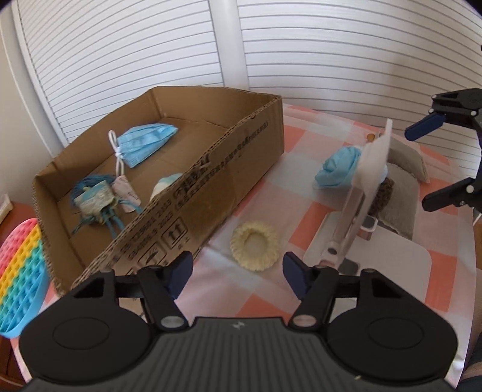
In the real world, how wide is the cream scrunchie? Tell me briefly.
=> Something like 4.1 cm.
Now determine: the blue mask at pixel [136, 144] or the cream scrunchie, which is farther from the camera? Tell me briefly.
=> My answer is the blue mask.
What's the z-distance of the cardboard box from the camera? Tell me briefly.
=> 16.6 cm, roughly.
